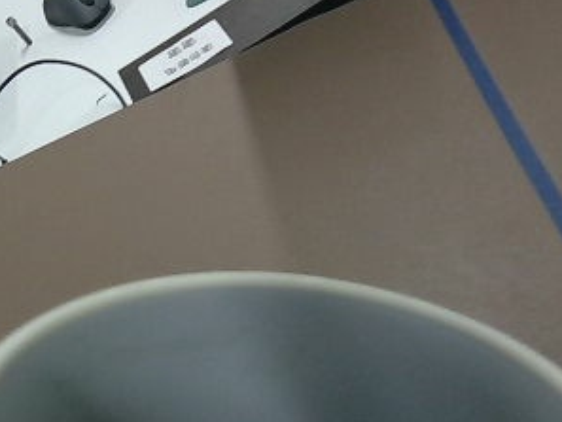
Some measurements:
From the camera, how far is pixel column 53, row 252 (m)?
Maybe 0.595 m.
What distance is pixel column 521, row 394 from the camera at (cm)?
Depth: 13.0 cm.
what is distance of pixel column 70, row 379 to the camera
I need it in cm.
The camera is 12.8 cm from pixel column 70, row 379.
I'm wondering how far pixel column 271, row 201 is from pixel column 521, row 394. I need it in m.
approx 0.420 m
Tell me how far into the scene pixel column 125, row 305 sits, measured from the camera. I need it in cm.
Close to 13.1 cm.
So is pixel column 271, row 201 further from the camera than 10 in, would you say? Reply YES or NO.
YES
